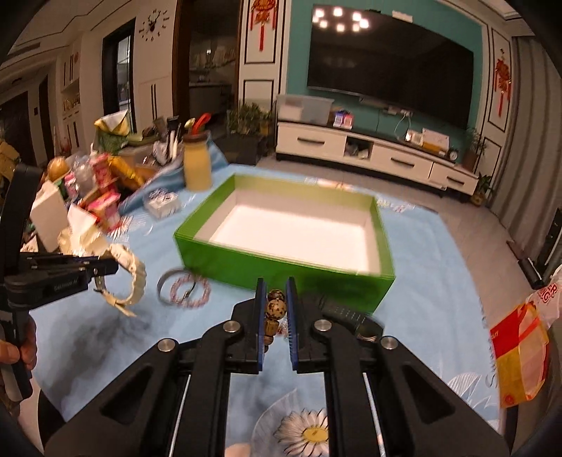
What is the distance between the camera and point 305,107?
160.0 cm

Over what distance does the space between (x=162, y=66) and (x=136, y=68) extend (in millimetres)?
554

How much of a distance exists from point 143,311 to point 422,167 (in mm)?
2075

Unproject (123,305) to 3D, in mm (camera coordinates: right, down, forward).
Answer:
(-155, 77, 167)

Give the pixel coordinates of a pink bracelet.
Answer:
(183, 290)

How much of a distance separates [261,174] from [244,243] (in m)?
0.284

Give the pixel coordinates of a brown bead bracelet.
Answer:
[276,309]

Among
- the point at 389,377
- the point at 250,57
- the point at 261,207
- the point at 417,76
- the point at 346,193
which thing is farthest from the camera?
the point at 250,57

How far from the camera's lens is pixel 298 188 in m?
0.397

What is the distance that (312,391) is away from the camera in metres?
0.174

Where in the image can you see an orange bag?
(520, 355)

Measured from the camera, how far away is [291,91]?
178.7 cm

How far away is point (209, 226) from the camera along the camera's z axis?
350mm

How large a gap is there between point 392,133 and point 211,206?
2052 mm

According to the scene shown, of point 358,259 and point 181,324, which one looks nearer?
point 181,324

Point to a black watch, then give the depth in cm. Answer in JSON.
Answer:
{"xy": [355, 318], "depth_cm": 21.5}

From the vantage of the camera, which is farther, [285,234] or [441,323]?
[285,234]

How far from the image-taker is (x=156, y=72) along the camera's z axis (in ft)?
6.156

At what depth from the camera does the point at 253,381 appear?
182 mm

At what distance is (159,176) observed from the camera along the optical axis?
0.436m

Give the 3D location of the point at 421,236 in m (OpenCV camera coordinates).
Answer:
(0.317, 0.016, 0.399)
